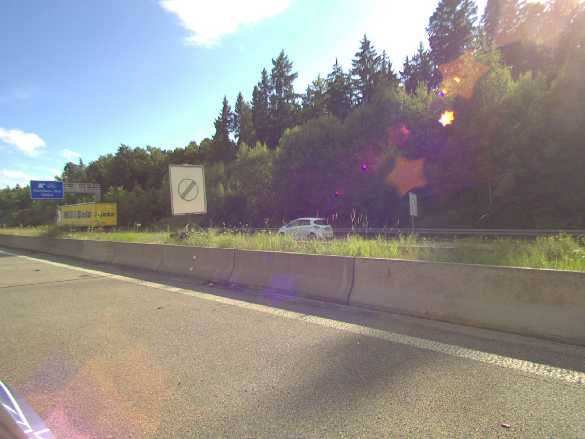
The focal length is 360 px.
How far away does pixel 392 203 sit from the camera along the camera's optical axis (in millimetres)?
32287

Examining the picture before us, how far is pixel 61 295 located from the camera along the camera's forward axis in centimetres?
790

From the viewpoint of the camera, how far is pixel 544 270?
15.3ft

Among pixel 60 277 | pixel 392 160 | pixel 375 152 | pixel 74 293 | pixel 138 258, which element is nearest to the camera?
pixel 74 293

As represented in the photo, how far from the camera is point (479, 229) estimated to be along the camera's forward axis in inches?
982

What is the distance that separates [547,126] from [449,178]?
643 cm

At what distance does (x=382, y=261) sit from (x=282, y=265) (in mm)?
2429

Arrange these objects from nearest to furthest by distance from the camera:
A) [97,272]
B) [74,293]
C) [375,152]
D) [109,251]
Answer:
[74,293]
[97,272]
[109,251]
[375,152]

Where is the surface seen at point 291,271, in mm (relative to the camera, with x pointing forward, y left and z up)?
(7644, 10, -1063)

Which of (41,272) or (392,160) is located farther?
(392,160)

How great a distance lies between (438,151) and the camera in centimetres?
2913

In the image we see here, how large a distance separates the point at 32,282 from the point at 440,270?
10.1 metres

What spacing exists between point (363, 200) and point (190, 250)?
75.0 feet

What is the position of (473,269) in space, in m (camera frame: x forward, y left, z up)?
(5.21, -2.62, -0.70)

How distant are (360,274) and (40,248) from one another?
20690 millimetres

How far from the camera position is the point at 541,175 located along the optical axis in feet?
72.7

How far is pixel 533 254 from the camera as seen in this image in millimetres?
5213

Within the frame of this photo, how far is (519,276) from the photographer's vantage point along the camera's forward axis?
15.9 feet

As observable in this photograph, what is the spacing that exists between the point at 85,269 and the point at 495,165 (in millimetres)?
23376

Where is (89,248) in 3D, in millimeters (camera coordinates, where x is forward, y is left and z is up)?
(15533, 8492, -1177)

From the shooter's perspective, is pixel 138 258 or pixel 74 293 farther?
pixel 138 258

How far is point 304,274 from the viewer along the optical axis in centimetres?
740

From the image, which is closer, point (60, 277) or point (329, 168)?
point (60, 277)
